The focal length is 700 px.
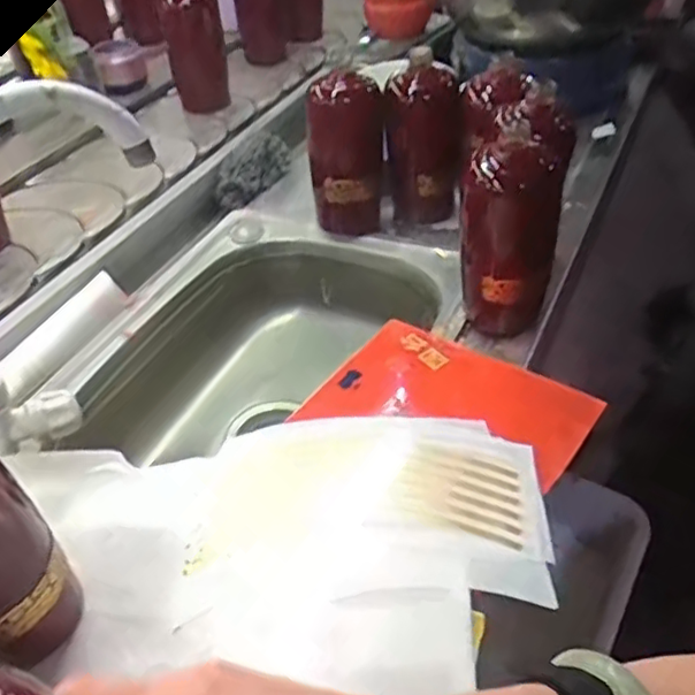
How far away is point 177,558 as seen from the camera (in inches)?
19.95

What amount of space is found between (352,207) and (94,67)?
477 mm

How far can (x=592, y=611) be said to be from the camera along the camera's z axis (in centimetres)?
103.1

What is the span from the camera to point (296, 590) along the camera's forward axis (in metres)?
0.483

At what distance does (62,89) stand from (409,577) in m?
0.418

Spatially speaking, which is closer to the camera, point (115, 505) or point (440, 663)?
point (440, 663)

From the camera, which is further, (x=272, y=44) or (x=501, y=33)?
(x=272, y=44)

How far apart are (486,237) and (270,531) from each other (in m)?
0.315

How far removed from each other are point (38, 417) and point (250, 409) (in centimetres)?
25.5

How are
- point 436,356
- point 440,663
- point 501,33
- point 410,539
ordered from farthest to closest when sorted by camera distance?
point 501,33, point 436,356, point 410,539, point 440,663

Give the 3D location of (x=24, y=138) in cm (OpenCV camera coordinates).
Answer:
(-48.8, -31.6, 107.6)

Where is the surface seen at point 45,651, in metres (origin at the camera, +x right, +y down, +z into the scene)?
(-0.195, 0.196, 0.453)

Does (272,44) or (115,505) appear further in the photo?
(272,44)

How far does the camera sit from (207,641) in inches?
18.04

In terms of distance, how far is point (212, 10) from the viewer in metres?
0.993

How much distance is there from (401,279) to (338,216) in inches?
4.24

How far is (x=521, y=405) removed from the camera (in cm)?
59.2

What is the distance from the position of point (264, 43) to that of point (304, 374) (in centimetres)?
64.8

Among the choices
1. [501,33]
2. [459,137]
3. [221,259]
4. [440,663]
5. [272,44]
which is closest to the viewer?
[440,663]

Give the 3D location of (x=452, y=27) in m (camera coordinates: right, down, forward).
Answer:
(0.153, -0.465, 1.029)

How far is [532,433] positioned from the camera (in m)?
0.581

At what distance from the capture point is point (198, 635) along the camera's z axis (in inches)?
18.20

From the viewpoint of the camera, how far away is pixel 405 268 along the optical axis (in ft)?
2.589
